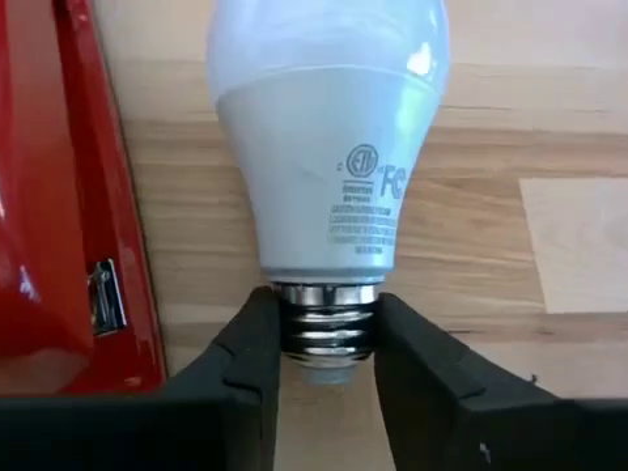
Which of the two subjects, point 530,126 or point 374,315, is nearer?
point 374,315

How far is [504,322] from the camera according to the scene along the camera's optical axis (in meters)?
0.115

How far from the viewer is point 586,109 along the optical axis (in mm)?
146

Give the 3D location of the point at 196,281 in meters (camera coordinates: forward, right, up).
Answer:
(0.102, -0.029, -0.011)

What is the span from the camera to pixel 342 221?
8.8 cm

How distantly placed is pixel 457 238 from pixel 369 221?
41 millimetres

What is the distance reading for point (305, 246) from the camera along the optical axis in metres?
0.089

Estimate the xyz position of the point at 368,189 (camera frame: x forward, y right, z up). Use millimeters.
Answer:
(89, 11, 10)

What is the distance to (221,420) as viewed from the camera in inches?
1.56

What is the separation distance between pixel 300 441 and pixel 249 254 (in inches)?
1.80

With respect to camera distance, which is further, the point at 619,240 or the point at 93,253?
the point at 619,240

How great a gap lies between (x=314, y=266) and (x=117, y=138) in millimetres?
59

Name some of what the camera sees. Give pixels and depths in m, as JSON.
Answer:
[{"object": "white lightbulb", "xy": [329, 131], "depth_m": 0.084}]

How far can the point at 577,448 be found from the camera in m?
0.039

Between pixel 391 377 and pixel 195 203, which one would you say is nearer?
pixel 391 377

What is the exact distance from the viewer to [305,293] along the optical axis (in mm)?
91

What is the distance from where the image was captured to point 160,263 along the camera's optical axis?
0.334 ft

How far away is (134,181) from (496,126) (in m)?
0.109
